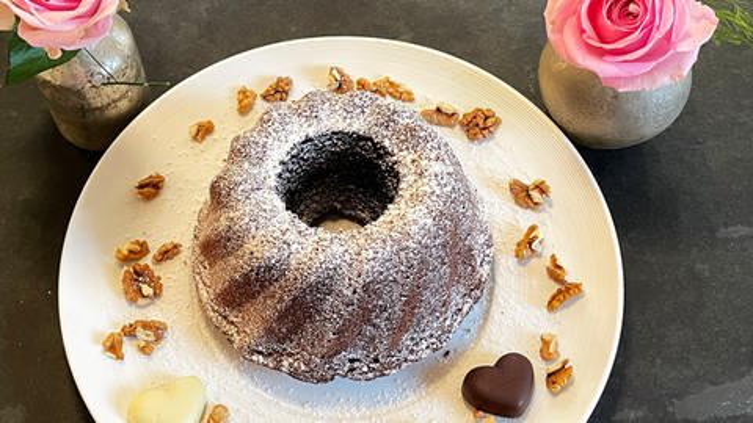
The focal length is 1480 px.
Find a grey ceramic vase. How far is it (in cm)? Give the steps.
Location: (606, 105)
Edges: (540, 88), (673, 121)
Size in pixels = √((673 - 540)² + (121 - 88)²) = 137 px
Physical size ≈ 8.6 cm
Depth = focal length · physical size / size in pixels = 1480 · 8.6 / 137 = 92.9 cm
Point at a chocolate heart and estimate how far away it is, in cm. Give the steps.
Location: (501, 386)
Edges: (463, 397), (532, 376)
Size in pixels = √((532 - 463)² + (397 - 376)²) = 72 px
Physical size ≈ 4.1 cm
Depth = focal length · physical size / size in pixels = 1480 · 4.1 / 72 = 84.3 cm
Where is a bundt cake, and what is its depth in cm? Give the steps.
Location: (347, 270)
Edges: (206, 307), (463, 176)
Size in pixels = √((463 - 206)² + (307 - 176)²) = 288 px
Physical size ≈ 16.7 cm
Depth = focal length · physical size / size in pixels = 1480 · 16.7 / 288 = 85.8 cm
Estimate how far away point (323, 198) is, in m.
0.923
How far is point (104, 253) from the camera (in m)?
0.905
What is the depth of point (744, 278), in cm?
93.2
